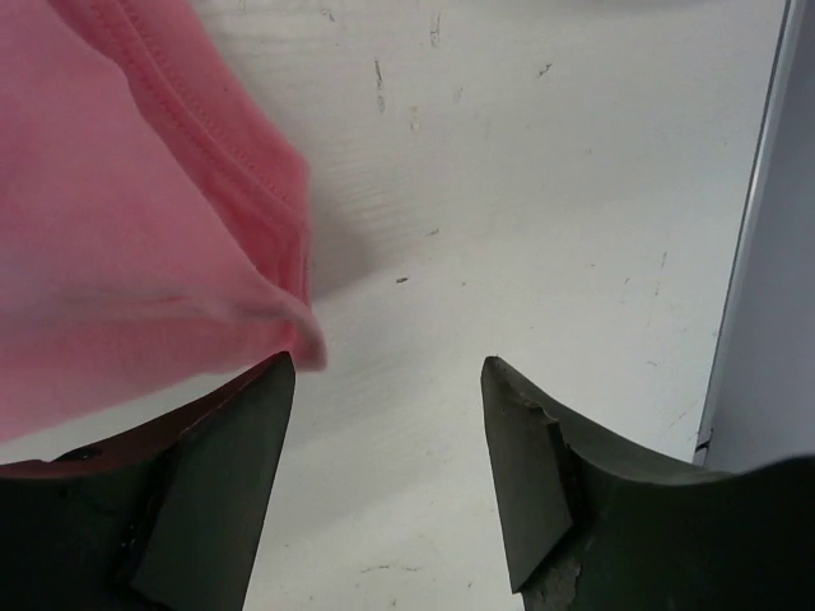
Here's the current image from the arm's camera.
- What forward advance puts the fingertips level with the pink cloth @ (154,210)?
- roughly 1.1 inches
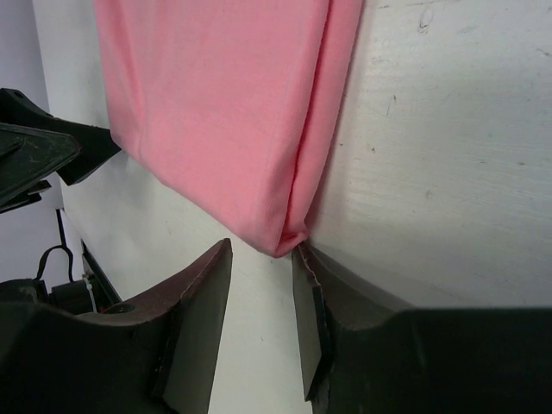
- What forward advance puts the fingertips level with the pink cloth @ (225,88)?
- roughly 2.2 inches
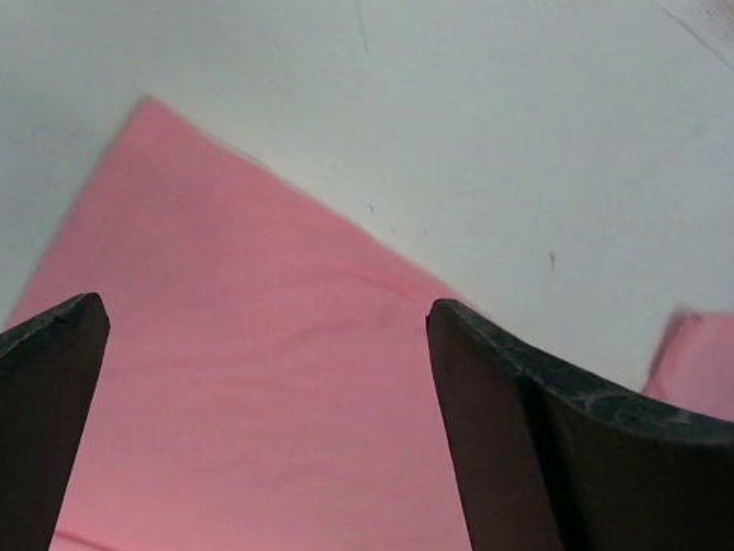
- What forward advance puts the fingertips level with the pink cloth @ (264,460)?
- roughly 1.5 inches
